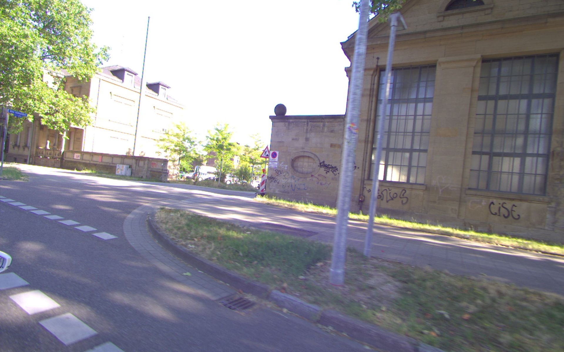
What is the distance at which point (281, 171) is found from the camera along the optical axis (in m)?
16.2

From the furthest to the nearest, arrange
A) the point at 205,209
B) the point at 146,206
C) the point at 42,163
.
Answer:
the point at 42,163, the point at 205,209, the point at 146,206

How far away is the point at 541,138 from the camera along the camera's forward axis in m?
11.1

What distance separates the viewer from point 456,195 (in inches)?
469

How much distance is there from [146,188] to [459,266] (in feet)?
46.3

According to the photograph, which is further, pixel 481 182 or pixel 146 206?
pixel 481 182

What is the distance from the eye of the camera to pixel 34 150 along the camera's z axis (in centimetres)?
3019

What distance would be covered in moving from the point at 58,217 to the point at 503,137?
15121mm

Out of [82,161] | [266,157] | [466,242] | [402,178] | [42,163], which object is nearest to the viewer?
[466,242]

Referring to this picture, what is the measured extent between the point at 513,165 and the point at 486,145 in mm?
1233

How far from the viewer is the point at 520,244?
338 inches

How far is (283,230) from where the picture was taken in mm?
7732

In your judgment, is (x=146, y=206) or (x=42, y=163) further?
(x=42, y=163)

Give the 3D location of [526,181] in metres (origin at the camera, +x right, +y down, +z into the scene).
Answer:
(9.40, -0.10, 11.18)

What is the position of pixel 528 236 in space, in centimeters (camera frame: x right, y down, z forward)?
(909, 187, 1073)

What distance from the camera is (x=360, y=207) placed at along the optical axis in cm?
1371

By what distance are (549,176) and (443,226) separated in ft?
13.3

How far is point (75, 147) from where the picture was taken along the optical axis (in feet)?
98.3

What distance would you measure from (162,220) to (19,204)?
427cm

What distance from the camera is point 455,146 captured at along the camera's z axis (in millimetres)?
12016

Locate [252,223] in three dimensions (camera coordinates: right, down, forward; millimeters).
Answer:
(-881, 1090, 8319)

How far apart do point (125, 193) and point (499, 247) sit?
13.5 metres

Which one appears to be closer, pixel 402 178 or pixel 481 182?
pixel 481 182
